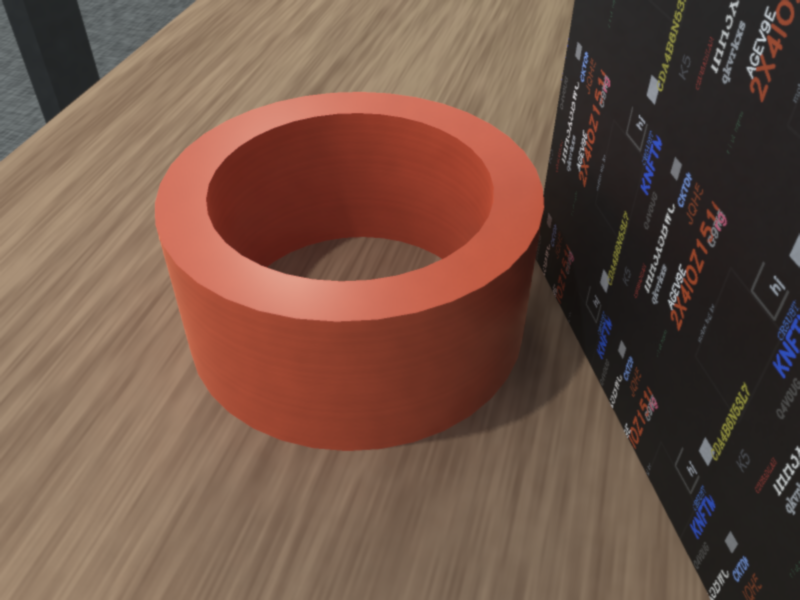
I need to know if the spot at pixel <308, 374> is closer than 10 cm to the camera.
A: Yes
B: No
B
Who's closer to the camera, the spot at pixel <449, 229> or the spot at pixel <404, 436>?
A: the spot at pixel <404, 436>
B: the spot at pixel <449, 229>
A
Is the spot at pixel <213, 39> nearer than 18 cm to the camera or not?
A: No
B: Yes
A
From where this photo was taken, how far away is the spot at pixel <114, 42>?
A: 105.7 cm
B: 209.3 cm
B
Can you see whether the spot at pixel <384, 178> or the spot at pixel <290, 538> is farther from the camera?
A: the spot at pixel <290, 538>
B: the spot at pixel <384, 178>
B
